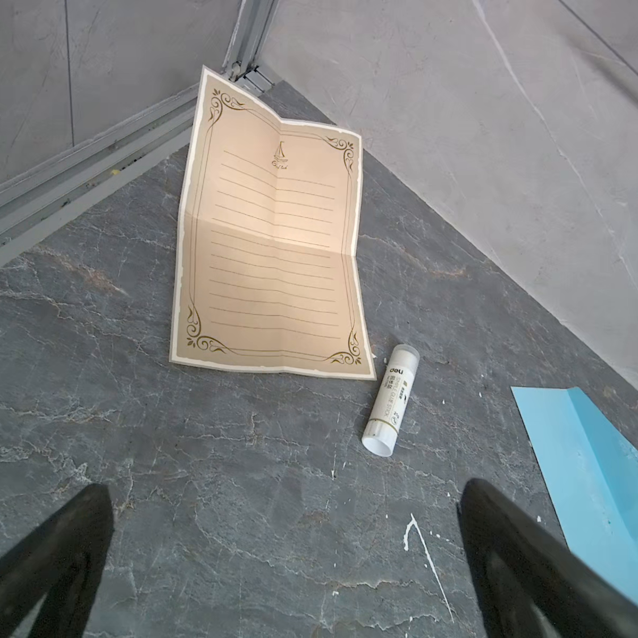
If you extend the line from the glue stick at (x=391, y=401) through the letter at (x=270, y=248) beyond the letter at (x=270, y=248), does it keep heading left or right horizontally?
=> left
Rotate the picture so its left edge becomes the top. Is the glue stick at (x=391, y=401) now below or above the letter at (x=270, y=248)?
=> below
